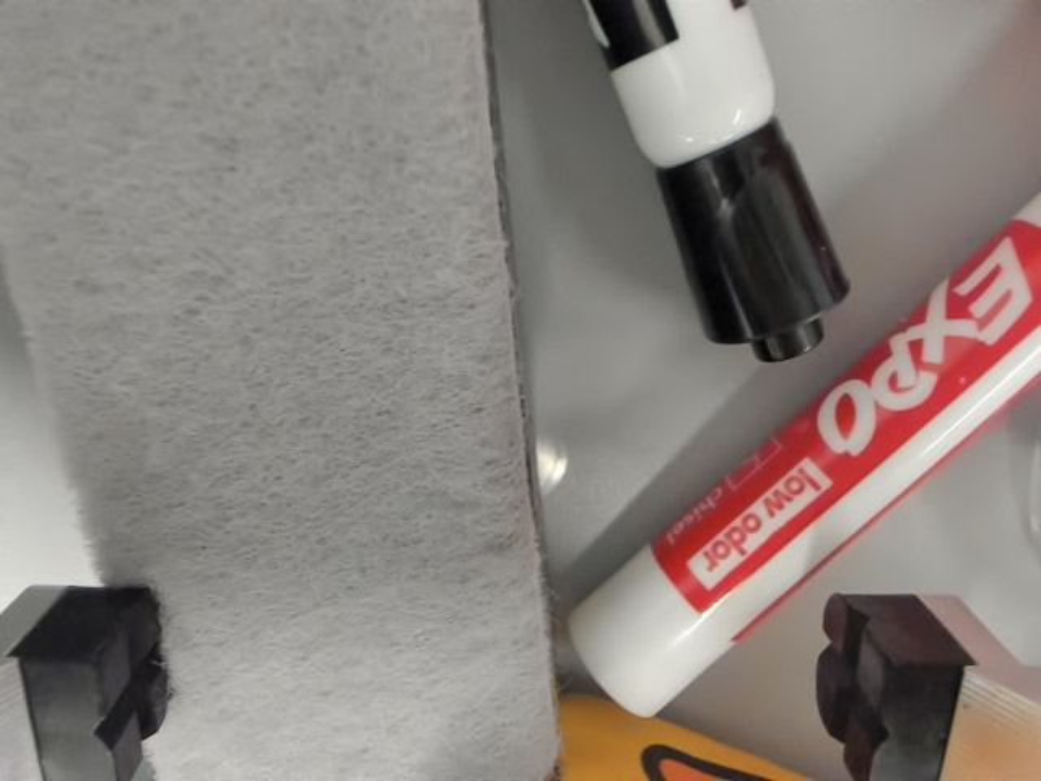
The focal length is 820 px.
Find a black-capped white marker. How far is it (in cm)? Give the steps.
Location: (724, 148)
Endpoints: (661, 189), (790, 143)
Span in pixels = √((790 - 661)² + (189 - 143)²) = 137 px
Physical span ≈ 1.6 cm
Depth = focal length × physical span / span in pixels = 820 × 1.6 / 137 = 9.6 cm
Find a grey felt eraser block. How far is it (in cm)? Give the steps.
Location: (277, 375)
Endpoints: (57, 413), (518, 364)
Span in pixels = √((518 - 57)² + (413 - 364)²) = 464 px
Physical span ≈ 5.0 cm
Depth = focal length × physical span / span in pixels = 820 × 5.0 / 464 = 8.8 cm
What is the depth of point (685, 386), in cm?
12.4
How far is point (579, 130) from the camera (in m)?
0.111
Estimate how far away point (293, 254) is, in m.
0.086
